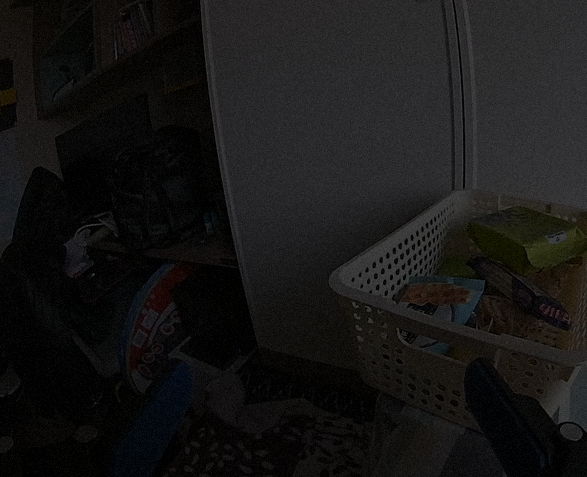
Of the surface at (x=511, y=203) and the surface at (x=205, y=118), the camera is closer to the surface at (x=511, y=203).
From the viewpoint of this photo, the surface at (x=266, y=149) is 584 mm away.
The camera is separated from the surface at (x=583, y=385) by 194 mm.
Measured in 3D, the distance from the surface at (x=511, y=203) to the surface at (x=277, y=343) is 589 mm.
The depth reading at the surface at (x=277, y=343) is 767 mm.
